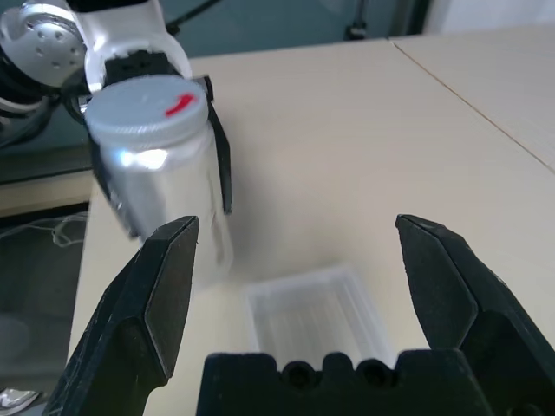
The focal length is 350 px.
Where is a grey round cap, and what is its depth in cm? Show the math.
Location: (151, 112)
Edge pixels: (86, 121), (206, 103)
Size in pixels = sqrt((206 - 86)^2 + (121 - 103)^2) = 121 px
Real size: about 5.0 cm
Distance from the camera = focal length * real size / size in pixels = 350 * 5.0 / 121 = 14.5 cm
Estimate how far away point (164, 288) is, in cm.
9.1
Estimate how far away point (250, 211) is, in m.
0.401
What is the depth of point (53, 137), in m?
1.249
